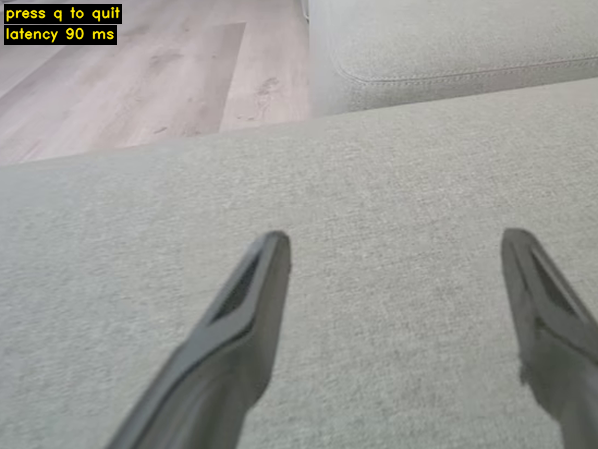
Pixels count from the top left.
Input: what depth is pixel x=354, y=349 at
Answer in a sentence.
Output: From the viewpoint of this photo, pixel x=354, y=349 is 185 millimeters away.
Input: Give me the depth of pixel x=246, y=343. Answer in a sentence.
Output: The estimated depth of pixel x=246, y=343 from the camera is 81 millimeters.
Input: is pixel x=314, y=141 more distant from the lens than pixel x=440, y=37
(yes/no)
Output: no
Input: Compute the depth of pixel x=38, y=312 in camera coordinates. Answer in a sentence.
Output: The camera sees pixel x=38, y=312 at a depth of 238 millimeters.
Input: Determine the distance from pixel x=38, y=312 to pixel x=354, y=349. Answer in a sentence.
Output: The Euclidean distance from pixel x=38, y=312 to pixel x=354, y=349 measures 135 millimeters.
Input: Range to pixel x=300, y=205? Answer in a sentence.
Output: Along the camera's viewing axis, pixel x=300, y=205 is 268 millimeters out.
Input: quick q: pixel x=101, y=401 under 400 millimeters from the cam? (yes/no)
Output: yes
